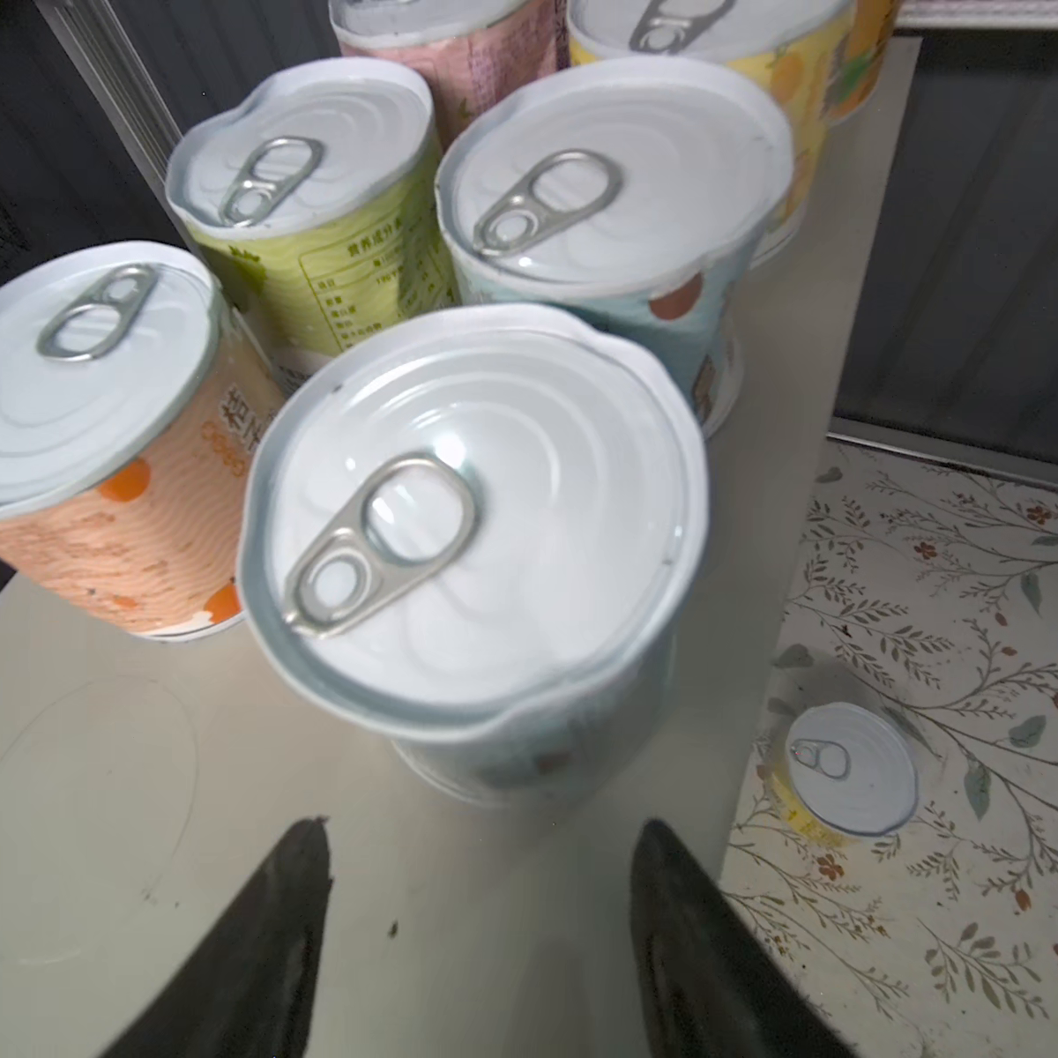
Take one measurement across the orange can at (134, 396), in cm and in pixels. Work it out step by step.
Real size ~ 7.4 cm
Edges: (25, 575), (210, 274)
Apparent size = sqrt((210 - 25)**2 + (575 - 274)**2) = 353 px
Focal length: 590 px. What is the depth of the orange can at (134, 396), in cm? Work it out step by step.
Distance from the camera = focal length * real size / apparent size = 590 * 7.4 / 353 = 12.4 cm
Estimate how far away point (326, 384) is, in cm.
11.0
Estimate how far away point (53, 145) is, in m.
0.603
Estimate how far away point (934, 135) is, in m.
0.375
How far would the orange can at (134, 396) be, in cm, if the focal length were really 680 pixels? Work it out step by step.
Distance from the camera = focal length * real size / apparent size = 680 * 7.4 / 353 = 14.3 cm
